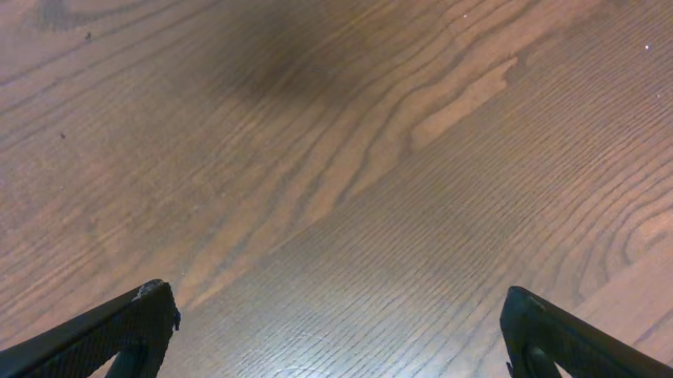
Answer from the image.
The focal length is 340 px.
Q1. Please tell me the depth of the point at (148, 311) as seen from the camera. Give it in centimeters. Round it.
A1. 9 cm

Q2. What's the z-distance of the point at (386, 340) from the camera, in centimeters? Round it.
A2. 27 cm

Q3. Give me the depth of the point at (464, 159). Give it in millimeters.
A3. 286 mm

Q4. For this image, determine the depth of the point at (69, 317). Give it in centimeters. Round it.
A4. 26 cm

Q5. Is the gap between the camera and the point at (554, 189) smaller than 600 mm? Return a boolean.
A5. true

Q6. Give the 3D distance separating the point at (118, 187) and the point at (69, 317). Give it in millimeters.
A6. 108 mm

